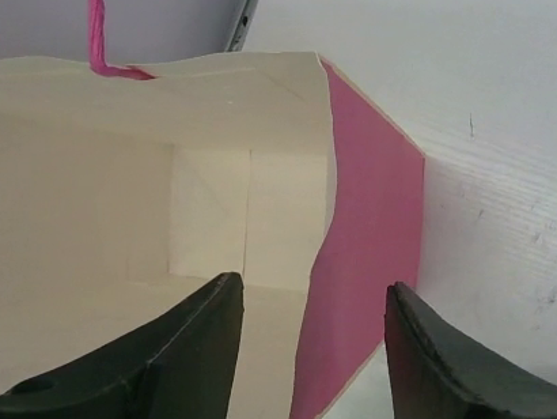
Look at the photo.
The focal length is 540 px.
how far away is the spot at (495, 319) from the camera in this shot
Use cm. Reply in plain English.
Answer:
Seen from the camera, the spot at (495, 319) lies at a depth of 36.7 cm.
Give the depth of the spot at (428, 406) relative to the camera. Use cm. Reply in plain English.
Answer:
Looking through the camera, the spot at (428, 406) is about 8.0 cm away.
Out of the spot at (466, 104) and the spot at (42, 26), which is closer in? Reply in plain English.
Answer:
Of the spot at (466, 104) and the spot at (42, 26), the one in front from the camera's view is the spot at (42, 26).
